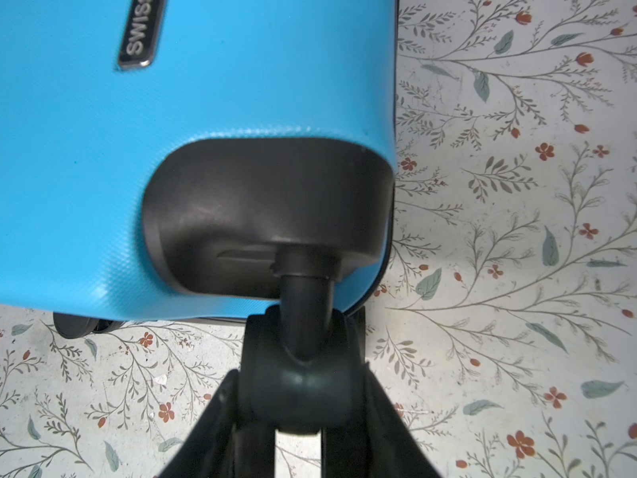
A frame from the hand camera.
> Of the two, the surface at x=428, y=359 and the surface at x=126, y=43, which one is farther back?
The surface at x=428, y=359.
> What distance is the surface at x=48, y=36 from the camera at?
Approx. 9.7 cm.
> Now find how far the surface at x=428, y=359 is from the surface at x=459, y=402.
Approx. 3.9 cm.
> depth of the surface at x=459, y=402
Approx. 24.7 cm.
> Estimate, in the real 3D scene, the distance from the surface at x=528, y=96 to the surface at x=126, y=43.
Approx. 35.6 cm.
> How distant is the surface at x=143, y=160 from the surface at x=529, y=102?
Approx. 36.0 cm.
